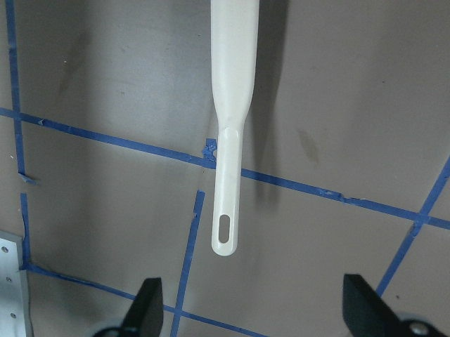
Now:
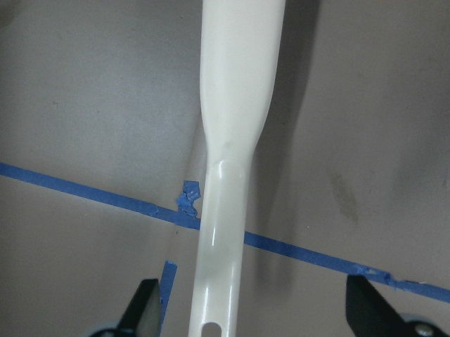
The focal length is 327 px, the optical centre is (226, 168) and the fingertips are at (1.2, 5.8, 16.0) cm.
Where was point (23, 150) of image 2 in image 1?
[103, 122]
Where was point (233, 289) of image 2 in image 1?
[235, 199]
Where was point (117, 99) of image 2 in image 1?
[161, 88]
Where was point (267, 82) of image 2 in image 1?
[250, 80]
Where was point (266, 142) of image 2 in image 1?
[257, 112]
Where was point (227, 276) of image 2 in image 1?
[232, 191]
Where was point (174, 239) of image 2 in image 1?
[202, 176]
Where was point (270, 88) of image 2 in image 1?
[252, 83]
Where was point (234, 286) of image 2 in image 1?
[236, 197]
